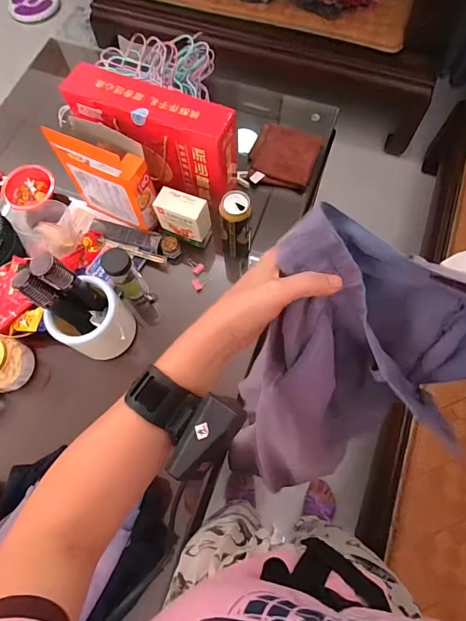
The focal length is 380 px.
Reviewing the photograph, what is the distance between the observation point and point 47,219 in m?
0.863

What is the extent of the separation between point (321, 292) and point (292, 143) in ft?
2.555

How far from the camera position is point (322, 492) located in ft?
3.780

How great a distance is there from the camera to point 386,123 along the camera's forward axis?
5.086 ft

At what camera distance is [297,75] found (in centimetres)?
164.2

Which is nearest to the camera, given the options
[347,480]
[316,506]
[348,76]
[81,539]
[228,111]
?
[81,539]

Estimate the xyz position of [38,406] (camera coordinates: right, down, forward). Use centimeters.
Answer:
(-42.9, 21.2, 83.5)

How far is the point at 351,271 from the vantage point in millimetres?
315

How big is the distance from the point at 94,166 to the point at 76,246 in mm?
201

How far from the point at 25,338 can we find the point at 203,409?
2.123 ft

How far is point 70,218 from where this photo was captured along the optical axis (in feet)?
2.814

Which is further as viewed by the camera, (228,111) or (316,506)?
(316,506)

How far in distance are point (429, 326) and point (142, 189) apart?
620mm

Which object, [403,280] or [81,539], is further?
[403,280]

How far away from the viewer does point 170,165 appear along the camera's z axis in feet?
2.650

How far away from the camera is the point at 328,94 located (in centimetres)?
163.6

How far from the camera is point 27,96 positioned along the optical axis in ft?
3.505

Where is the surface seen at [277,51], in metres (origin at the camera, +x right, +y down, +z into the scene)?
(0.185, -1.072, 1.568)

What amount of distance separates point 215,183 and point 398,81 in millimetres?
1120

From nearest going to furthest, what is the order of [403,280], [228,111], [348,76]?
[403,280], [228,111], [348,76]

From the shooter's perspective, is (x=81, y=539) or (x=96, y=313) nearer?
(x=81, y=539)

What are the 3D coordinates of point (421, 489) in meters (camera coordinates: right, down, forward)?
(0.403, 0.383, 0.809)

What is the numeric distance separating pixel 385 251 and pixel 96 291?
0.541 metres
